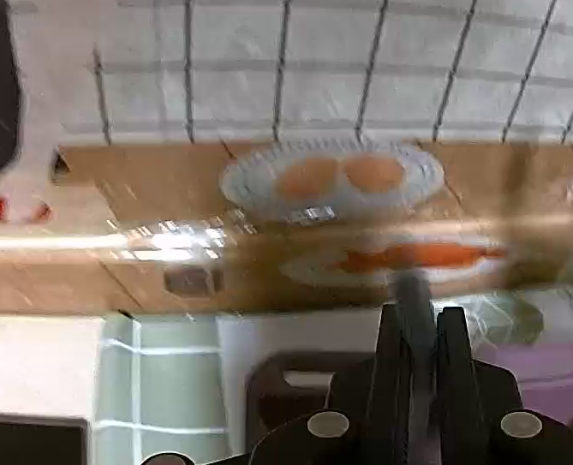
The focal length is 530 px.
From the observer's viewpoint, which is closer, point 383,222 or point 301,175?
point 301,175

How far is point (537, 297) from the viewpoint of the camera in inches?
13.13

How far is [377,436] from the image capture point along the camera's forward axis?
78mm

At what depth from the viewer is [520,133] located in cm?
26.0

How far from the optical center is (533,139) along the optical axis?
264 mm

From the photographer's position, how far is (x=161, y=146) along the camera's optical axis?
247 mm

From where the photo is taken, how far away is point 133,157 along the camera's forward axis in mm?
249

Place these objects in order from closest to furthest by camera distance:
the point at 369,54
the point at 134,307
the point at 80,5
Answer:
the point at 80,5
the point at 369,54
the point at 134,307

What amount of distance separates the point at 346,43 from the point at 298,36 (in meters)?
0.02

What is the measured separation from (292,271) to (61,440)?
166 millimetres

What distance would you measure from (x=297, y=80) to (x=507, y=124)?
11.5 cm

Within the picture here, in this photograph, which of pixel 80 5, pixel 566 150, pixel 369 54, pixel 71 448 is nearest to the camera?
pixel 80 5

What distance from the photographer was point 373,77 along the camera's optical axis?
0.753ft

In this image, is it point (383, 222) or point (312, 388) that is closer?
point (312, 388)

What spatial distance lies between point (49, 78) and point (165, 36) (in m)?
0.06

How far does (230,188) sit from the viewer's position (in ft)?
0.88

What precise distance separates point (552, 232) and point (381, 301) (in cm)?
12.0

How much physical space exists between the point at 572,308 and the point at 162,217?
0.906 ft

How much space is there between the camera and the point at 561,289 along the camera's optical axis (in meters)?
0.34

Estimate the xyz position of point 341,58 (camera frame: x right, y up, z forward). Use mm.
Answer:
(22, 76, 221)

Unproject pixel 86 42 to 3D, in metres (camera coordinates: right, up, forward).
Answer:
(-0.089, 0.076, 0.203)

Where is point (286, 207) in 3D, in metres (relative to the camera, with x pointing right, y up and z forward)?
(0.000, 0.013, 0.282)

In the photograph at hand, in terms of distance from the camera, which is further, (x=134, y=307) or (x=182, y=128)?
(x=134, y=307)
